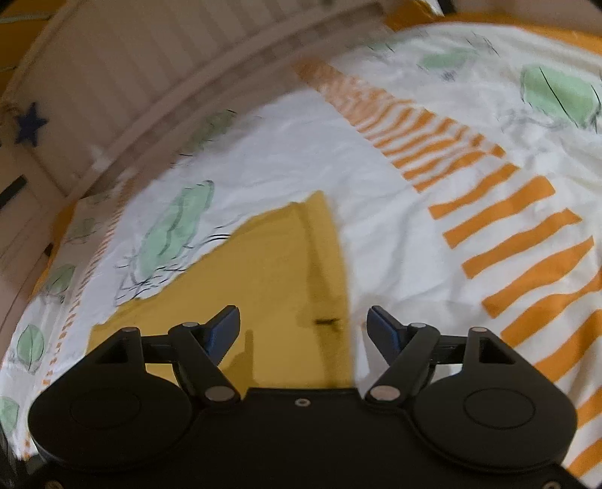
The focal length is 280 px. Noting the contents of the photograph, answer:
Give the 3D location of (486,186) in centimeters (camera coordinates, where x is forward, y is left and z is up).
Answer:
(18.0, -14.1, 4.6)

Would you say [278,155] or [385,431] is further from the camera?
[278,155]

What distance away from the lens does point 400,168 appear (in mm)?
255

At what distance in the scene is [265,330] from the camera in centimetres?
19.7

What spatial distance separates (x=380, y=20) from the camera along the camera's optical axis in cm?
82.5

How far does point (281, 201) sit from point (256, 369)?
0.202m

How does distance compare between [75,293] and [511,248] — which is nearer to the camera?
[511,248]

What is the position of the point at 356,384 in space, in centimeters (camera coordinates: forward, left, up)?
(14.3, -2.9, -7.8)

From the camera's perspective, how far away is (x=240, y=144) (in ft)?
1.976

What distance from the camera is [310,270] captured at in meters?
0.209

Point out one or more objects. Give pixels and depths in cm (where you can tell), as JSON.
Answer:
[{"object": "blue star", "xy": [30, 125]}, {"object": "wooden slatted bed rail", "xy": [169, 76], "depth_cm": 91.9}]

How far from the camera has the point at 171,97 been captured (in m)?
0.951

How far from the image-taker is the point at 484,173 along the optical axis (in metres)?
0.189

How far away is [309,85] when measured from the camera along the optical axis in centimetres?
70.6

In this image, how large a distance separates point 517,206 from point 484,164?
56mm

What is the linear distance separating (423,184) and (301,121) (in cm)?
35.1

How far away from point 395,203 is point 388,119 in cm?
17.1

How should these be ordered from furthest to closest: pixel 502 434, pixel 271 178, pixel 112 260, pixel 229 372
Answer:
pixel 112 260 > pixel 271 178 > pixel 229 372 > pixel 502 434
